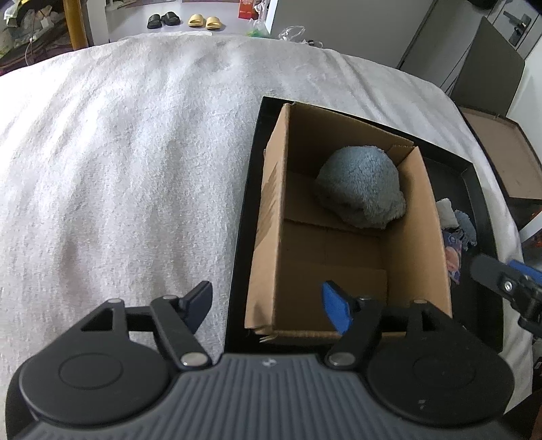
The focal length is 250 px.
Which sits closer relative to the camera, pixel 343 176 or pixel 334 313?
pixel 334 313

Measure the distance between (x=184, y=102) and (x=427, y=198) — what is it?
346 millimetres

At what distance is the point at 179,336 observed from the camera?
0.227ft

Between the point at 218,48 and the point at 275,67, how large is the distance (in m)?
0.136

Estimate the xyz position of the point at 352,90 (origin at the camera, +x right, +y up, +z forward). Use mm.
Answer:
(165, 262, 422)

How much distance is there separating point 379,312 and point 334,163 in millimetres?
164

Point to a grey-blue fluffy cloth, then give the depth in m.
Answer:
[360,191], 0.207 m

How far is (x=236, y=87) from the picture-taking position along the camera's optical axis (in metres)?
0.366

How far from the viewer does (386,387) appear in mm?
45

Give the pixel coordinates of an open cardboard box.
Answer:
(271,210)

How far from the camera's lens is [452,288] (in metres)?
0.262

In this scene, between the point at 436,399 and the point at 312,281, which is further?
the point at 312,281

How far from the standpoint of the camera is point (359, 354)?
6.0cm

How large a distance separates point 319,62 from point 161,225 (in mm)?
468

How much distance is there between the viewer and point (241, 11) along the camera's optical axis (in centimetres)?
138.9

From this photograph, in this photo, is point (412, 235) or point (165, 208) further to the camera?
point (165, 208)

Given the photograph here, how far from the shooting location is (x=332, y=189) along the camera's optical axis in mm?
225

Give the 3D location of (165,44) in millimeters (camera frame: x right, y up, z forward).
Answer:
(-227, 397, 414)

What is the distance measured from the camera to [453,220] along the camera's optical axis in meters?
0.284

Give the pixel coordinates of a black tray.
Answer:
(247,210)

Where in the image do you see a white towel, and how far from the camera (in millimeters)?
(135, 152), 275 millimeters
